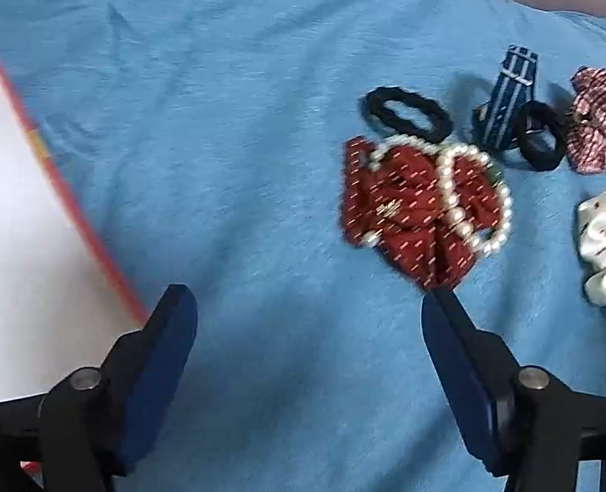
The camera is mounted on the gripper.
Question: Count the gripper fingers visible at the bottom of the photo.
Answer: Two gripper fingers.

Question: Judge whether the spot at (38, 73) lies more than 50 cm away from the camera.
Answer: No.

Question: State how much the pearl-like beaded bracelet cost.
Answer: The photo can't show what the beaded bracelet cost.

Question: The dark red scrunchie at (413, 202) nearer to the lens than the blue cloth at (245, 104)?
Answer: Yes.

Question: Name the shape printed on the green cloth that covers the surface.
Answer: The cloth is blue and plain.

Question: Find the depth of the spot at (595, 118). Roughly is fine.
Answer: 24 cm.

